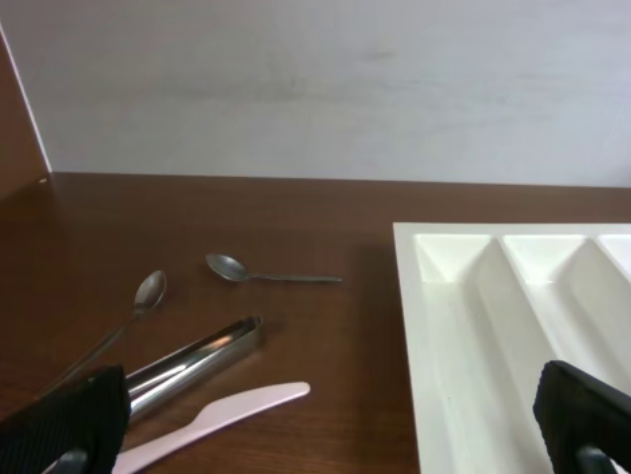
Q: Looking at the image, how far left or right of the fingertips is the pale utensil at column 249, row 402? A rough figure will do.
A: Around 2 inches to the left.
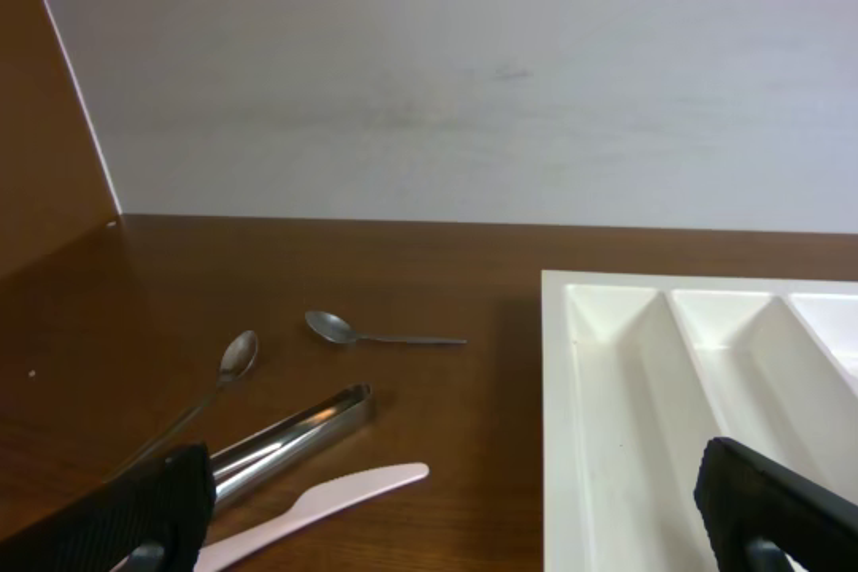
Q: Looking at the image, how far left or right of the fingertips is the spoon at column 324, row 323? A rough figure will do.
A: Around 4 inches to the left.
